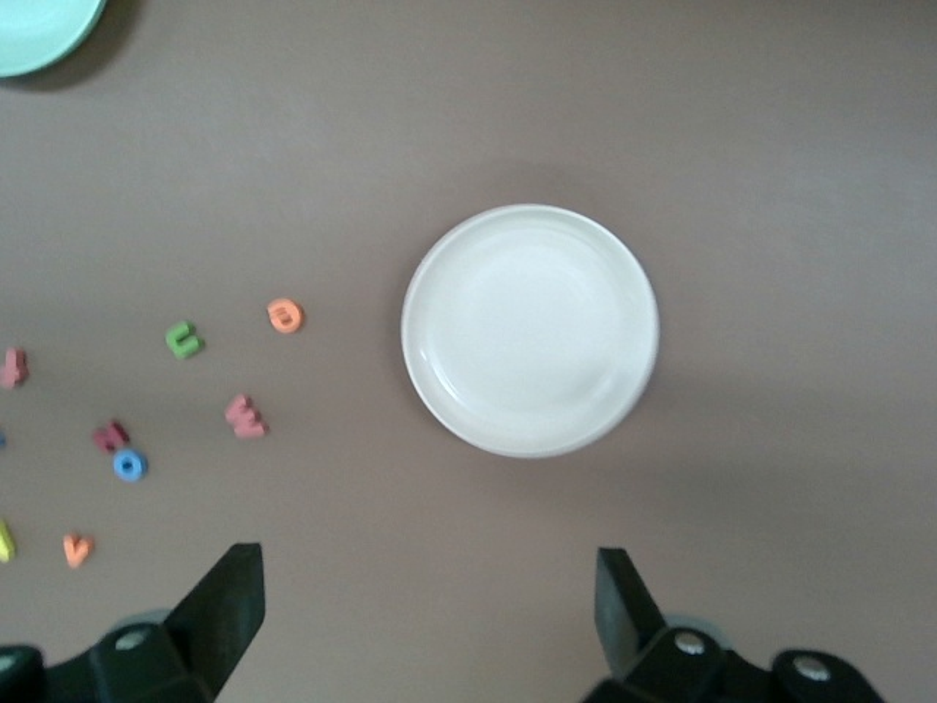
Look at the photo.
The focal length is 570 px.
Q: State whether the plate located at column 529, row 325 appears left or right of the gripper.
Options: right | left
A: right
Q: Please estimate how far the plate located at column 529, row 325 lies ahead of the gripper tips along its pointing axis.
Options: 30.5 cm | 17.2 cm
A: 30.5 cm
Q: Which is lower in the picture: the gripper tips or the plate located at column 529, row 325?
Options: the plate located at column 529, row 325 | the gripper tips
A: the gripper tips
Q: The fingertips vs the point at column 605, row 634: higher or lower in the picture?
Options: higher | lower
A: higher
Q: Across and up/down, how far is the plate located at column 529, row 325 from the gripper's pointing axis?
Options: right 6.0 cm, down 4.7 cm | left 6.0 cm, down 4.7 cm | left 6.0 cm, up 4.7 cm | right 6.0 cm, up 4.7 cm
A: right 6.0 cm, up 4.7 cm
